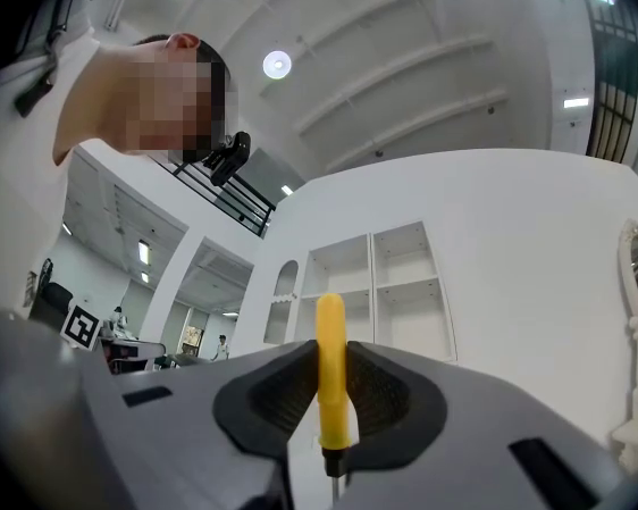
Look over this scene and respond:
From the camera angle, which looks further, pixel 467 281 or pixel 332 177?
pixel 332 177

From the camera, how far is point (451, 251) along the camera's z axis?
76.4cm

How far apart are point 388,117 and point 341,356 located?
16.726ft

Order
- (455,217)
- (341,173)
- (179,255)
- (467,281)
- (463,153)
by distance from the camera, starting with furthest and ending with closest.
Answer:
(341,173) > (179,255) > (463,153) > (455,217) > (467,281)

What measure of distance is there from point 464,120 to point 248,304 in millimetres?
5915

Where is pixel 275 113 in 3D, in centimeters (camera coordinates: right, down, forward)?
(-119.7, -367.7, 372.0)

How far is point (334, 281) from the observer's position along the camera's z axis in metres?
1.163

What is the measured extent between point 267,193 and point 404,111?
4.191m

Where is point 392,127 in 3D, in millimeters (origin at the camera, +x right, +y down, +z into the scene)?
(1807, -3296, 3600)

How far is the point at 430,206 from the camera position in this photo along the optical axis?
3.233 ft

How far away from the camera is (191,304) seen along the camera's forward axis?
615.4cm

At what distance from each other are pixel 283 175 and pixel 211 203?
2.473 m

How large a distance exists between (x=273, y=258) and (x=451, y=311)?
1880mm

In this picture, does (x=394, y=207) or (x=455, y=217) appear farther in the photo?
(x=394, y=207)

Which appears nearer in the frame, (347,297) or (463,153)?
(347,297)

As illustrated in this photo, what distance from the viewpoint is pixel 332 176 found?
220.1cm

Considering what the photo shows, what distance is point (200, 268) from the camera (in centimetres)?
298.4

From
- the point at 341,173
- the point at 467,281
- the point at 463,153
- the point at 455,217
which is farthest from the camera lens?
the point at 341,173

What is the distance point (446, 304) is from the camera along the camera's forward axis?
0.494 metres

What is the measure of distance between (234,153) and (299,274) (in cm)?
86.8

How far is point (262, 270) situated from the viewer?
2.095 meters

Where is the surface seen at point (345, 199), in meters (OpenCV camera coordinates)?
(0.263, -0.564, 1.673)

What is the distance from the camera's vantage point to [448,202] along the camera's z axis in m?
0.906
